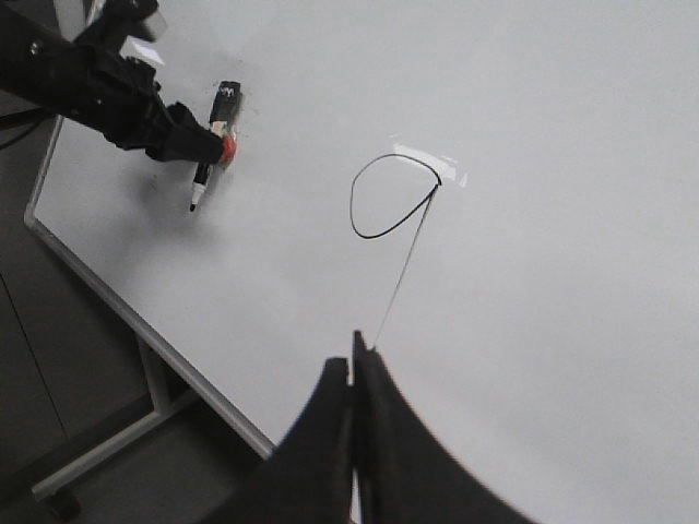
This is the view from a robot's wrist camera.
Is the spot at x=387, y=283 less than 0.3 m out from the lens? no
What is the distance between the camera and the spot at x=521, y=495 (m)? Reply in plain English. Along the camera's viewing axis, the spot at x=521, y=495 is 0.371 m out.
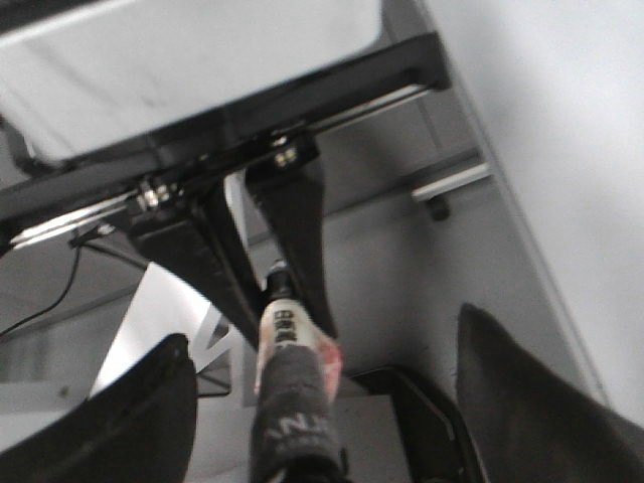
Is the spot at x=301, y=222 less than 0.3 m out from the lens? yes
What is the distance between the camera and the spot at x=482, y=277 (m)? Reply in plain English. Along the camera's viewing axis, the spot at x=482, y=277 is 1.109 m out.
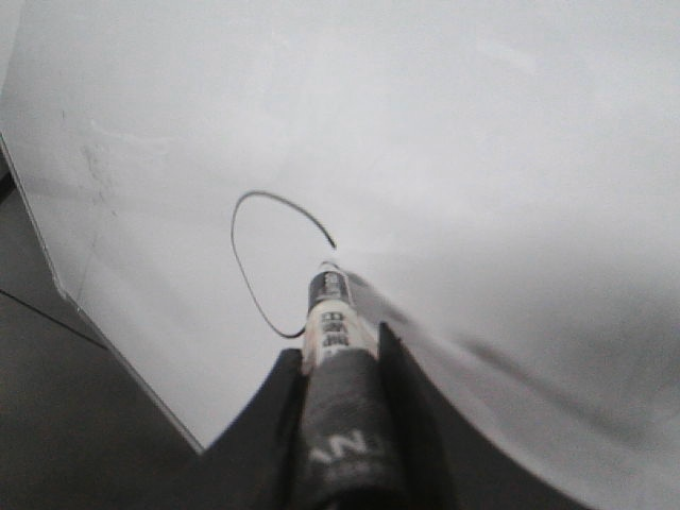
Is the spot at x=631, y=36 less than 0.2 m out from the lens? yes
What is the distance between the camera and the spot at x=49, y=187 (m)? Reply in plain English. Along the camera's viewing axis, the spot at x=49, y=187 is 0.546 m out.
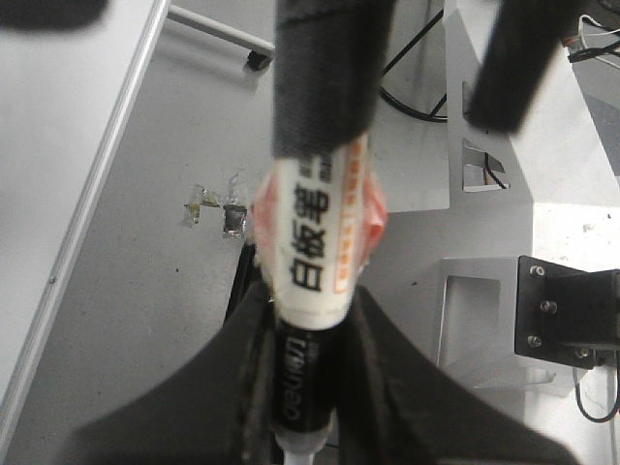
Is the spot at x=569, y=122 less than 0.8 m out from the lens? yes
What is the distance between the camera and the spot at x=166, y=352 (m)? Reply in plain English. Along the camera's viewing axis, the spot at x=166, y=352 is 1.014 m out.
